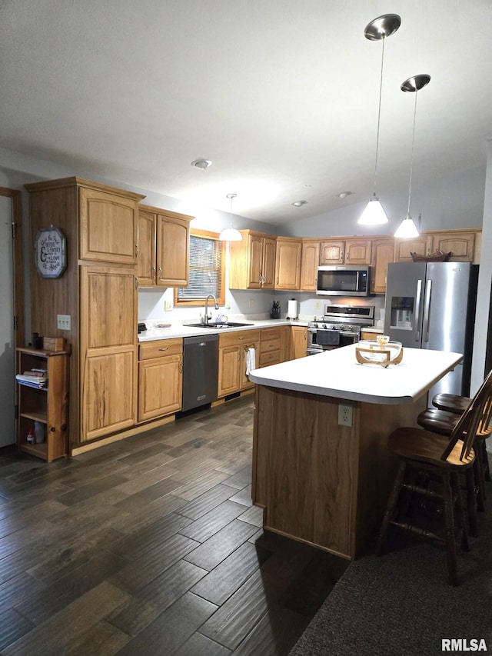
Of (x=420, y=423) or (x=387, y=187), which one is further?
(x=387, y=187)

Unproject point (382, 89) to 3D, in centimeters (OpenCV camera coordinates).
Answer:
(99, -173, 301)

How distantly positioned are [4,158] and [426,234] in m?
4.47

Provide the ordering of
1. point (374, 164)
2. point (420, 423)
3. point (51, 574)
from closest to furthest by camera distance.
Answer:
1. point (51, 574)
2. point (420, 423)
3. point (374, 164)

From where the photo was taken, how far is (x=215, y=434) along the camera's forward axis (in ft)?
12.6

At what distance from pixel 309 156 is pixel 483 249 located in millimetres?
2052

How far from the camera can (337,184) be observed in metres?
5.06

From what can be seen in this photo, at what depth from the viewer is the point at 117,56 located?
231 centimetres

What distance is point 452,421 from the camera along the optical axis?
2.52 metres

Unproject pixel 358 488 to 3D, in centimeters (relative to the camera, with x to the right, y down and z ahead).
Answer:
(56, 79, 205)

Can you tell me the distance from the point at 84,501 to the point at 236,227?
4181 mm

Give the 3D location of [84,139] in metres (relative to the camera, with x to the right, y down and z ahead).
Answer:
(-1.22, -1.42, 3.13)

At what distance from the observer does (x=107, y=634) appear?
159 cm

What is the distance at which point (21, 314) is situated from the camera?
3385 mm

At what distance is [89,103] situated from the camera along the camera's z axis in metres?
2.70

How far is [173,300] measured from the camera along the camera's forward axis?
15.9 ft

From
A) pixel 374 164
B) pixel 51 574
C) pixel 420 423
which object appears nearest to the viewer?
pixel 51 574

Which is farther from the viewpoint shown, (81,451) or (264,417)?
(81,451)

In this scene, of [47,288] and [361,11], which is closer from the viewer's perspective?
[361,11]

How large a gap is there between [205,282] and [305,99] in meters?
2.81

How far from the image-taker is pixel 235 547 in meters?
2.17

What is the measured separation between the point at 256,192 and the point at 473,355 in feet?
10.0

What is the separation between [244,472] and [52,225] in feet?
7.79
